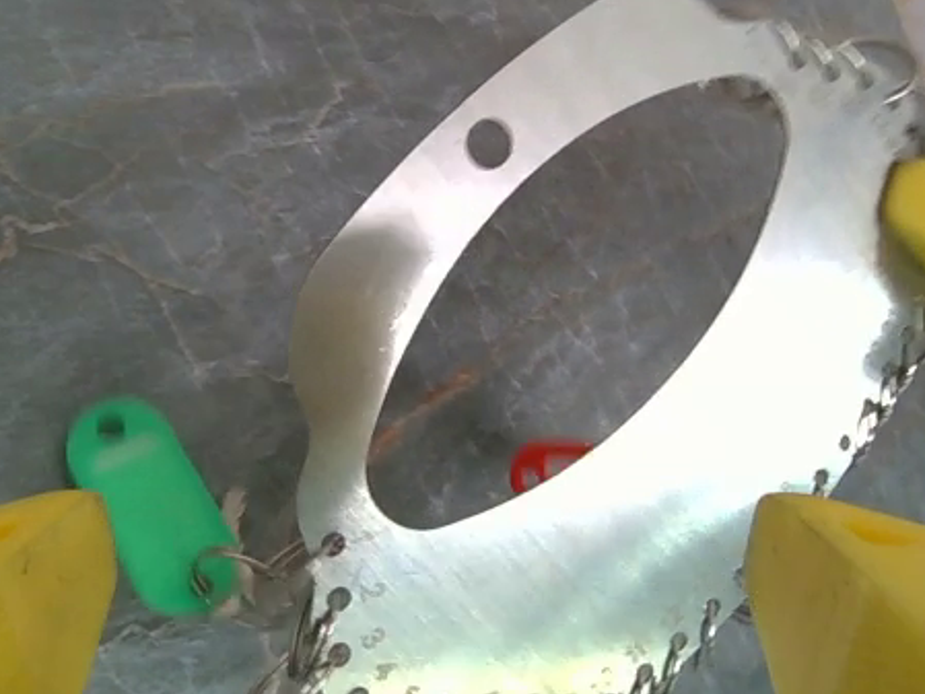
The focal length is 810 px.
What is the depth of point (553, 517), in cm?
15.4
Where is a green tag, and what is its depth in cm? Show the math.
Pixel: (153, 499)
Opposite edges: (95, 405), (211, 609)
Apparent size = sqrt((211 - 95)**2 + (609 - 405)**2) = 235 px
Real size ~ 4.8 cm
Depth = focal length * real size / apparent size = 810 * 4.8 / 235 = 16.5 cm
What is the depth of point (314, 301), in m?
0.13
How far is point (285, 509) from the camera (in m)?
0.20
